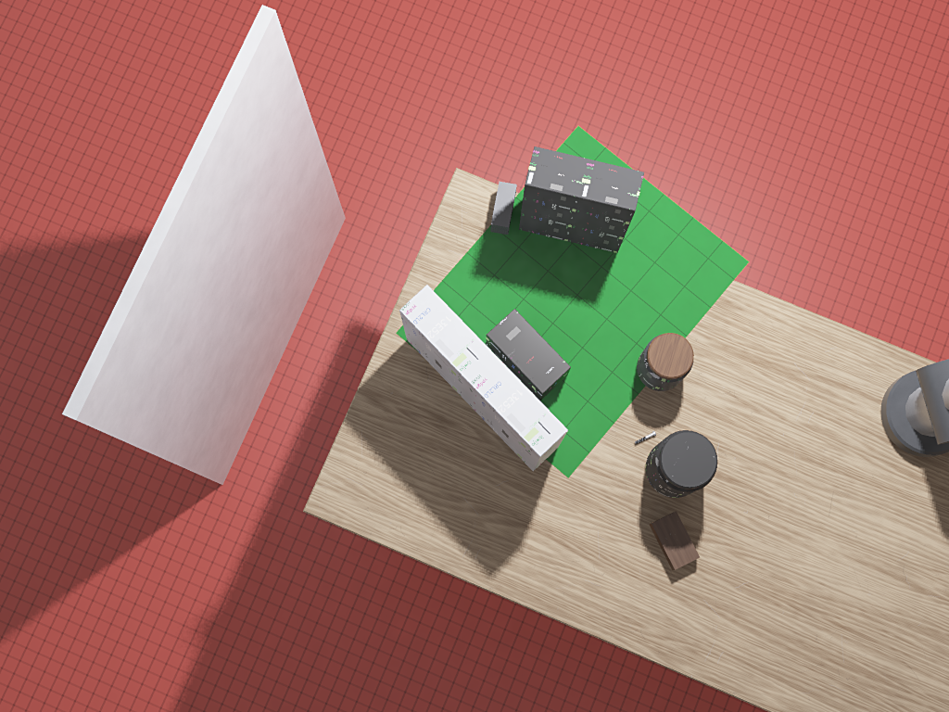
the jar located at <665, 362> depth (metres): 1.86
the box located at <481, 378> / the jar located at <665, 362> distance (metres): 0.29
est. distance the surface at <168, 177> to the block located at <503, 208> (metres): 1.03
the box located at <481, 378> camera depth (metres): 1.75
